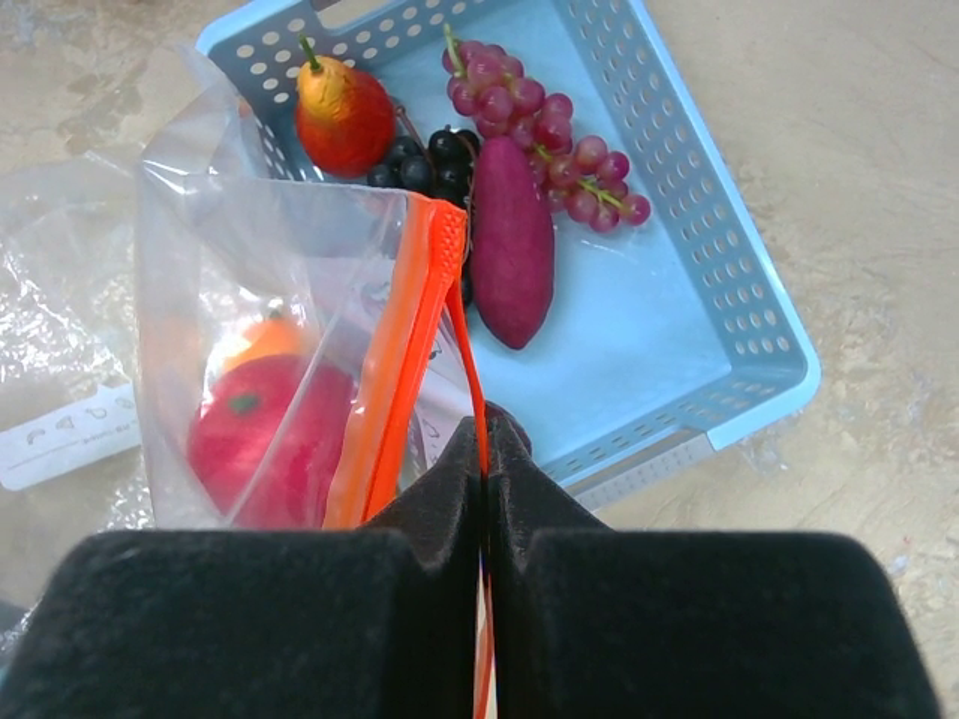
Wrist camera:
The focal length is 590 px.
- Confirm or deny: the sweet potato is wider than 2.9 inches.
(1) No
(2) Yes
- (1) No
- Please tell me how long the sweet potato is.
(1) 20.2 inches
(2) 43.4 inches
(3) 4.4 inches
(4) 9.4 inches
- (3) 4.4 inches
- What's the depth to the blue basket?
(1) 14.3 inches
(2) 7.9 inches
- (1) 14.3 inches
